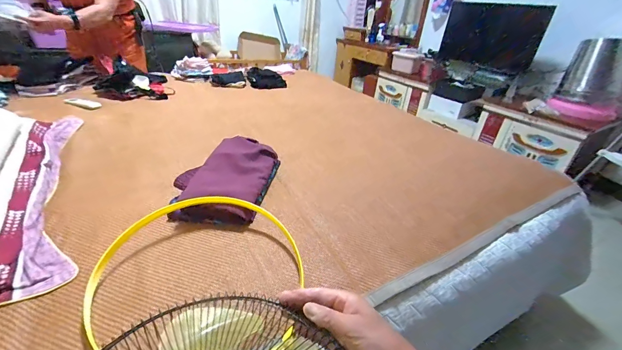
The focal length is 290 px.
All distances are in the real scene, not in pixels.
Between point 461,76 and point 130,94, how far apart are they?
87.14 inches

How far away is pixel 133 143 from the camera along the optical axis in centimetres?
92.3

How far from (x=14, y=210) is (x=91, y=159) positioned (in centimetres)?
28.7

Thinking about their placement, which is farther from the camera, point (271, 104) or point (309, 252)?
point (271, 104)

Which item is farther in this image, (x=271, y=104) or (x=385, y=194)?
(x=271, y=104)

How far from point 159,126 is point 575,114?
8.249 feet

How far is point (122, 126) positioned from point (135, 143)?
12.1 centimetres

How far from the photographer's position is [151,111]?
110.3 centimetres

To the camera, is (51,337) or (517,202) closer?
(51,337)

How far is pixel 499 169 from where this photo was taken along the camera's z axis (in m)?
1.19

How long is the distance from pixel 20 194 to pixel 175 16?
2.31m

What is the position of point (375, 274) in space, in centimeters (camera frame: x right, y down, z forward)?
(12.6, 19.4, 55.9)

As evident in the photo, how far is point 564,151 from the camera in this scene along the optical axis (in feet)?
6.74

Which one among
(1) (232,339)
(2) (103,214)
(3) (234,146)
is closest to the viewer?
(1) (232,339)

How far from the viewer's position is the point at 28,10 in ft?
3.50

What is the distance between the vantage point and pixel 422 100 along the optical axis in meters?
2.39

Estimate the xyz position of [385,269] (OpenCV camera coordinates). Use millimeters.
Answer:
(150, 189, 575)

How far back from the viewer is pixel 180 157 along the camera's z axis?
2.891 feet

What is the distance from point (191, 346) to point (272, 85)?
1334 millimetres

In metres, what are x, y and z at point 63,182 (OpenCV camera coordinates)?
(-0.616, 0.019, 0.713)

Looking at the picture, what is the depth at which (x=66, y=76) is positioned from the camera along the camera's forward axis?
3.874ft

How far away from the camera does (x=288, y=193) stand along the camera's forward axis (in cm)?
74.4

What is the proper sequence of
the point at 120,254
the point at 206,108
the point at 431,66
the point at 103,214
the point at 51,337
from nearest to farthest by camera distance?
1. the point at 51,337
2. the point at 120,254
3. the point at 103,214
4. the point at 206,108
5. the point at 431,66
